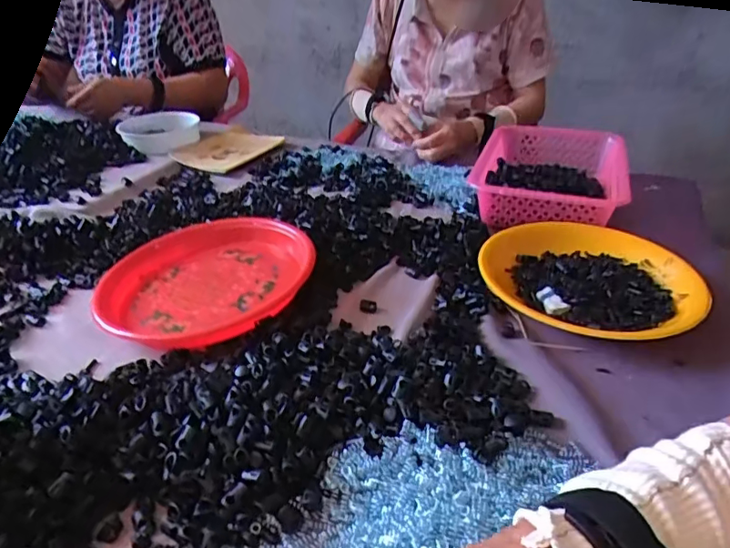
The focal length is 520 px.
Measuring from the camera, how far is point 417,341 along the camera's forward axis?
547 millimetres

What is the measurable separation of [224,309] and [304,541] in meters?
0.285

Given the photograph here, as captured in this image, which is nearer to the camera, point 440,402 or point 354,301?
point 440,402

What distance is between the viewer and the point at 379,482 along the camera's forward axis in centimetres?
39.2

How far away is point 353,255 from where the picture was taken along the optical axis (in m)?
0.687

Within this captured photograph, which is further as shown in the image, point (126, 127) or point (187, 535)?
point (126, 127)

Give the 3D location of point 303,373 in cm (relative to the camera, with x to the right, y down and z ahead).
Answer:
(-5.8, 9.4, 49.1)

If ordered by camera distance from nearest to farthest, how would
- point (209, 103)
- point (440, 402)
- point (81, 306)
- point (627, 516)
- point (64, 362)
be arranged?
point (627, 516) < point (440, 402) < point (64, 362) < point (81, 306) < point (209, 103)

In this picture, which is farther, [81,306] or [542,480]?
[81,306]

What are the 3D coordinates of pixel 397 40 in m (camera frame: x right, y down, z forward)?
(0.071, -0.512, 1.140)

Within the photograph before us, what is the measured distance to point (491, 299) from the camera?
0.597 metres

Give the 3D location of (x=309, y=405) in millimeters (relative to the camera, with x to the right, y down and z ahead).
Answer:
(-48, 113, 445)

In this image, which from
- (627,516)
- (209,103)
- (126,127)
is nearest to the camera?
(627,516)

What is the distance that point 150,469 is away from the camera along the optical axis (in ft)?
1.347

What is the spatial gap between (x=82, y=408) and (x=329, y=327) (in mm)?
251

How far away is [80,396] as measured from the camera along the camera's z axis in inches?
17.41

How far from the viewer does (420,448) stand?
0.417 m

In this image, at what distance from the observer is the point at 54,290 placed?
65.3cm

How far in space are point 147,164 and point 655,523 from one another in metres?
0.986

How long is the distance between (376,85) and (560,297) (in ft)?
2.665

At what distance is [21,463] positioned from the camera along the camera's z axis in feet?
1.252

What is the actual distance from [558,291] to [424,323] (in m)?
0.163

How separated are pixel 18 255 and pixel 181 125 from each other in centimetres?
50.7
